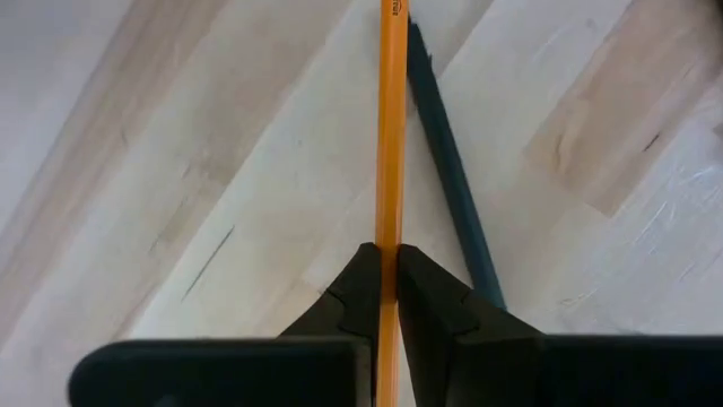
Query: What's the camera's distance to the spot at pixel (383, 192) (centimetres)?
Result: 10.2
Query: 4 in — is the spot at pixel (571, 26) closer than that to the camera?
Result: Nope.
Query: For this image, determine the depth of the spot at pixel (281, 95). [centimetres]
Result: 14.8
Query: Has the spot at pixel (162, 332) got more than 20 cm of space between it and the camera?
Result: Nope.
